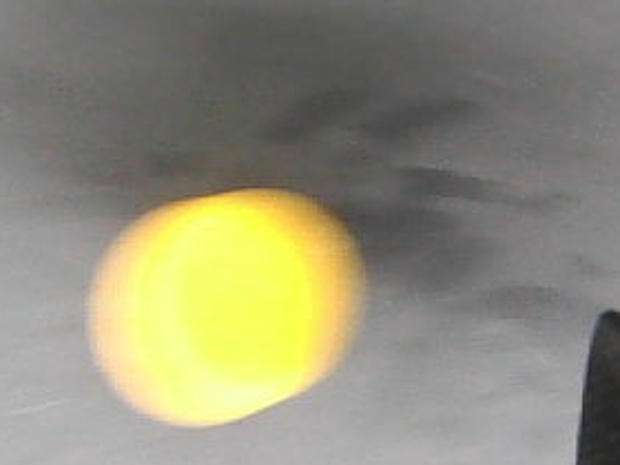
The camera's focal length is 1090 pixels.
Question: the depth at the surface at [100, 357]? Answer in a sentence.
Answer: The surface at [100, 357] has a depth from the camera of 27.1 cm.

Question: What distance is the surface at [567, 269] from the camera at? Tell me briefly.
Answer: The depth of the surface at [567, 269] is 27.2 cm.

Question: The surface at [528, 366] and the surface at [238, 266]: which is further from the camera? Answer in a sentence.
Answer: Of the surface at [528, 366] and the surface at [238, 266], the one sitting further away is the surface at [528, 366].

